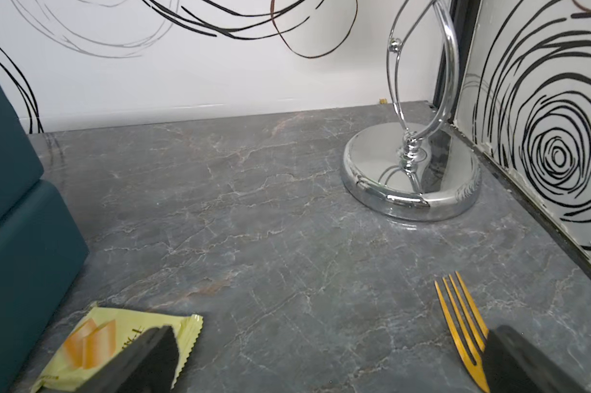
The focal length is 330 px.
Approach-axis distance from fingertips to the green packet seen at 108,329, please. I need it in inches. Reply in plain English.
The green packet seen at 108,329: 2.9 inches.

Would a 4 inches advance of the TCP along its approach vector fall short of the chrome stand seen at 412,172? True or false?
true

For the chrome stand seen at 412,172, what's the left/right correction for the gripper in inches? Reply in plain English.
Estimate: 3.1 inches to the right.

